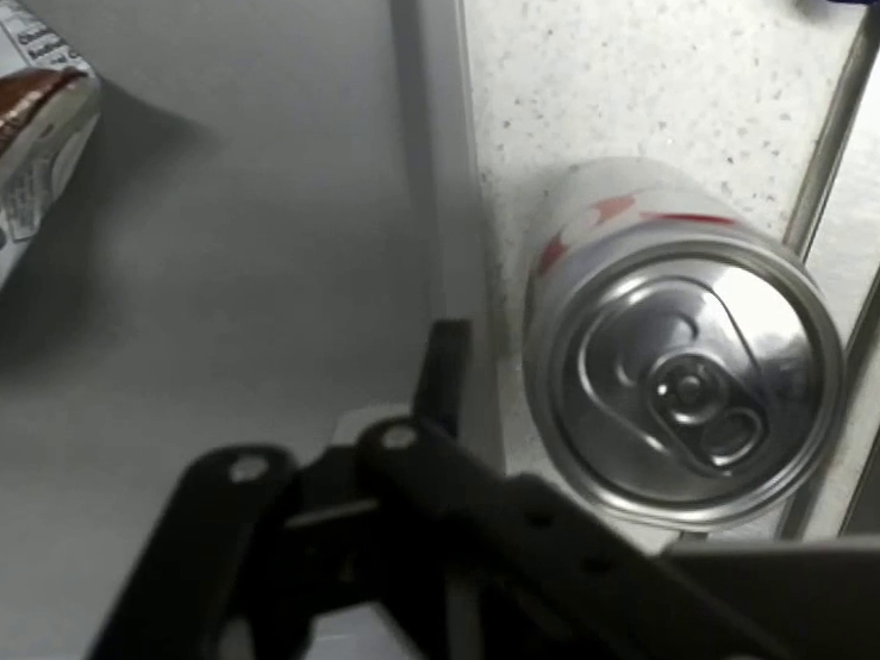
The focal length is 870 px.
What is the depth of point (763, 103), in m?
0.240
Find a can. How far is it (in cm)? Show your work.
Position in the image: (684, 356)
Edge pixels: (524, 329), (843, 364)
Size in pixels = √((843 - 524)² + (364 - 329)²) = 321 px
True size ≈ 5.6 cm
Distance from the camera = focal length · true size / size in pixels = 870 · 5.6 / 321 = 15.2 cm
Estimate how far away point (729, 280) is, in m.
0.146
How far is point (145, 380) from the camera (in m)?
0.255
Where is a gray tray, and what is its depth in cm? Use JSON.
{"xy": [255, 255], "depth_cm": 24.7}
